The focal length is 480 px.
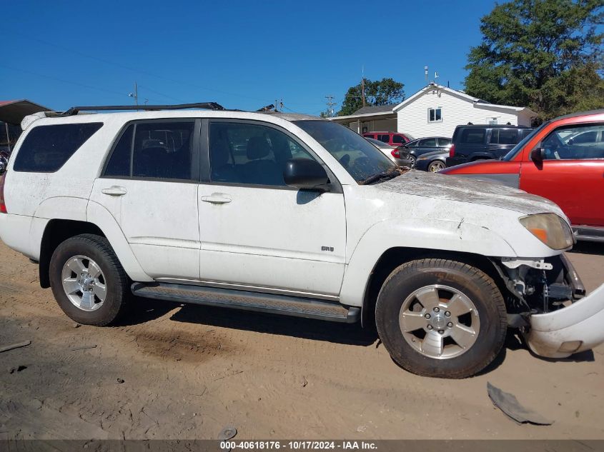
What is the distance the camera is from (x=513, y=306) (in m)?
3.33

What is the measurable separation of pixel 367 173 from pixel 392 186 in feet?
0.95

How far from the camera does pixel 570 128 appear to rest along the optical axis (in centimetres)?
609

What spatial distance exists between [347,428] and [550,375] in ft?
5.03

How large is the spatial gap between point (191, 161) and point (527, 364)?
2995 millimetres

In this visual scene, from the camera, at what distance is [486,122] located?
102 ft

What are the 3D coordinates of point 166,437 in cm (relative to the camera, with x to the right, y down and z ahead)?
(-79, 124, 279)

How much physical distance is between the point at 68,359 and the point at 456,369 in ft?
9.59

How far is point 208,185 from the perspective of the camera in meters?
3.79

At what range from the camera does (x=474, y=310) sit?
3.13 m

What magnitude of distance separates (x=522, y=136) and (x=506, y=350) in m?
12.8

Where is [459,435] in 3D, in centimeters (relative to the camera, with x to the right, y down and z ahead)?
(90, 120, 273)

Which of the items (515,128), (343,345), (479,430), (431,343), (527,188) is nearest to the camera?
(479,430)

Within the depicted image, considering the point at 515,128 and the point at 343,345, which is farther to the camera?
the point at 515,128

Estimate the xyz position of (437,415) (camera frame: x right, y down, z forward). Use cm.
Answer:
(83, 116, 293)

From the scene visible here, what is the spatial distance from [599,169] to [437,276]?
383 centimetres

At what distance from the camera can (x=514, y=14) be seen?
3722 cm

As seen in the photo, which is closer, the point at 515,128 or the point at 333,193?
the point at 333,193

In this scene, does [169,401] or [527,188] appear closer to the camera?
[169,401]

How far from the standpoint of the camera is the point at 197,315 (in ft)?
15.3

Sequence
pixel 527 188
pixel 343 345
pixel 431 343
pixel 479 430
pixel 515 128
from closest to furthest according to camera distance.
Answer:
pixel 479 430
pixel 431 343
pixel 343 345
pixel 527 188
pixel 515 128

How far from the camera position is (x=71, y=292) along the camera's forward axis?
436 cm

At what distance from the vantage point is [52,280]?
438 cm
